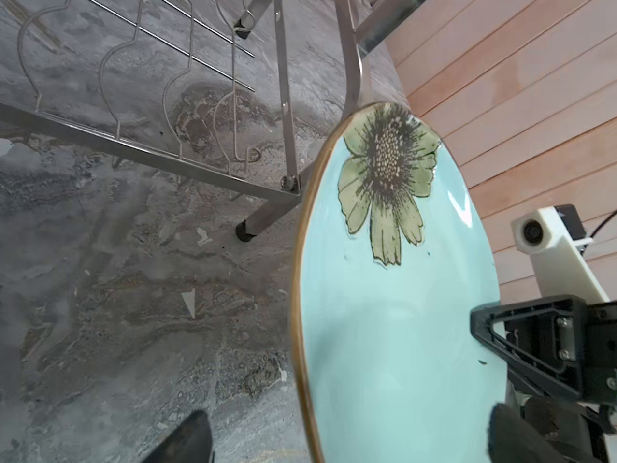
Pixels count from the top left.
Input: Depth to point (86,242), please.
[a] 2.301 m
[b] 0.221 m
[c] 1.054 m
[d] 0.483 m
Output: b
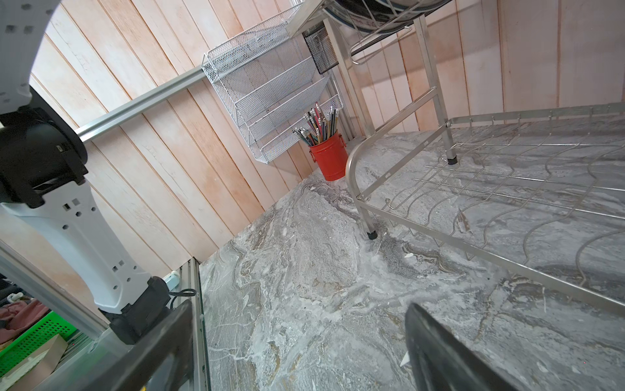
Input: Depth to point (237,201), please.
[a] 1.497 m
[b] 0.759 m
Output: b
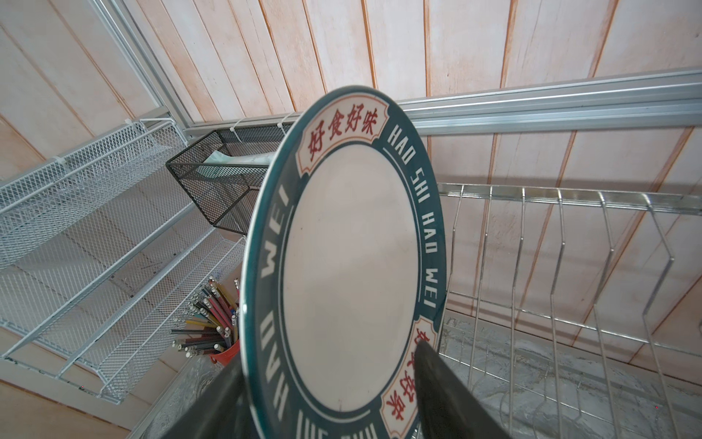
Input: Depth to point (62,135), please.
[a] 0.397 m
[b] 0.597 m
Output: a
